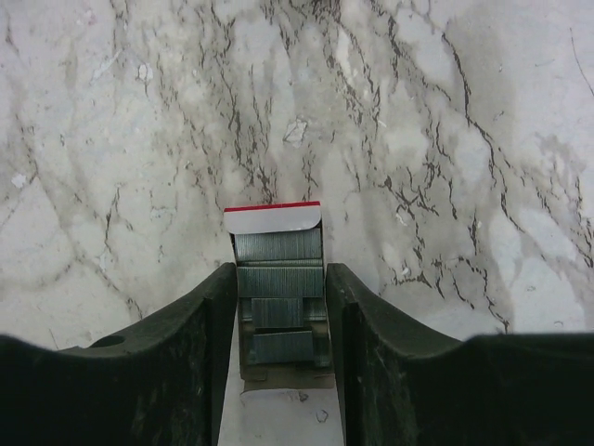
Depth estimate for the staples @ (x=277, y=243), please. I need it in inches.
5.6

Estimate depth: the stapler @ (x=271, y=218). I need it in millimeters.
138

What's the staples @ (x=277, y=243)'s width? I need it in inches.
0.4

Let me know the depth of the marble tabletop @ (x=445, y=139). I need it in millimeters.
146

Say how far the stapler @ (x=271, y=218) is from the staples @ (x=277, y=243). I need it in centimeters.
1.1

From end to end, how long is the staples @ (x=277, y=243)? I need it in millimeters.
34

